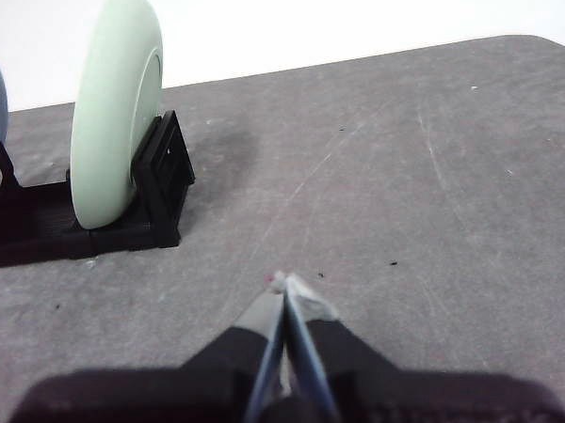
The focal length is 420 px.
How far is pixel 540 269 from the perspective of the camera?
0.923ft

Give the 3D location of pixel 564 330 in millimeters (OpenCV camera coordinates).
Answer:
(160, 68, 241)

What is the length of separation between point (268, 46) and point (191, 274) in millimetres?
514

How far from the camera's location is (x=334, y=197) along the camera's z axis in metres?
0.386

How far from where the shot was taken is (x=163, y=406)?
5.3 centimetres

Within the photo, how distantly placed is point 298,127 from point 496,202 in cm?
25.8

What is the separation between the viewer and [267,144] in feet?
1.644

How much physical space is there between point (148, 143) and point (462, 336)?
10.47 inches

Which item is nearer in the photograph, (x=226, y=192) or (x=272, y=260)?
(x=272, y=260)

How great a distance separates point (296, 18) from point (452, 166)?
42.7 cm

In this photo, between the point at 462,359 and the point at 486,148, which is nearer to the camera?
the point at 462,359

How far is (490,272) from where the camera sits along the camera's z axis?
0.936ft

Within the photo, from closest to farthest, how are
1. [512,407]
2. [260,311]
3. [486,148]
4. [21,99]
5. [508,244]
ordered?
1. [512,407]
2. [260,311]
3. [508,244]
4. [486,148]
5. [21,99]

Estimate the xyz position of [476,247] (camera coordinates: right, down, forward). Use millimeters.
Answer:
(139, 26, 306)

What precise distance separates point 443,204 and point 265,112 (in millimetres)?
311

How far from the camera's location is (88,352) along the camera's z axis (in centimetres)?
27.7

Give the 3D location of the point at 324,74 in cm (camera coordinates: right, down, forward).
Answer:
(6.8, -22.3, 68.7)

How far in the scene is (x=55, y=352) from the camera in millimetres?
281

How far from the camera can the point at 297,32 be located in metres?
0.708

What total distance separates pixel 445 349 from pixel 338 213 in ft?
0.495

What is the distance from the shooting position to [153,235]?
0.356 m

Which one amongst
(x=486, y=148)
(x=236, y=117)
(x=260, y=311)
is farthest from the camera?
(x=236, y=117)

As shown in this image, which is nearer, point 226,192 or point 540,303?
point 540,303
